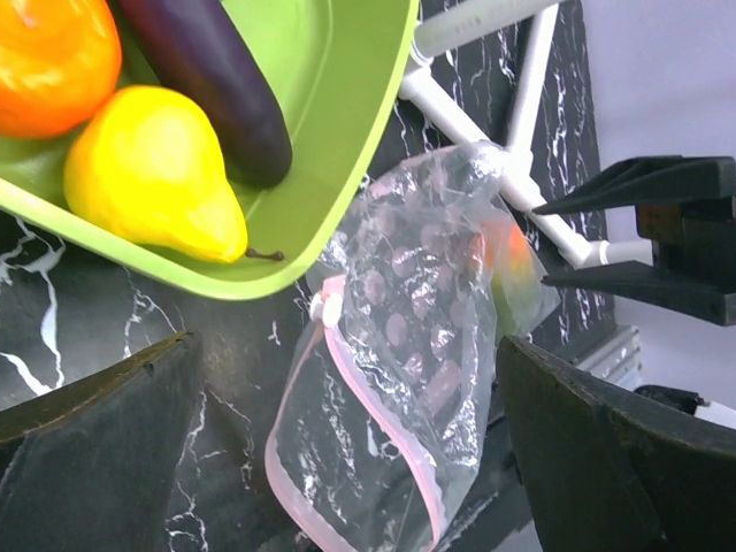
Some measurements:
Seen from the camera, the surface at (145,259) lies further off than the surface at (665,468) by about 12 cm.
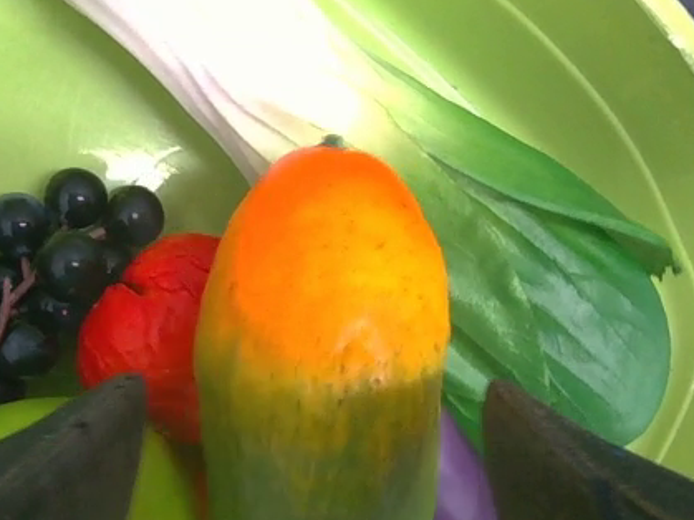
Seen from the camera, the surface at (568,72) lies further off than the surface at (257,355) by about 10 cm.
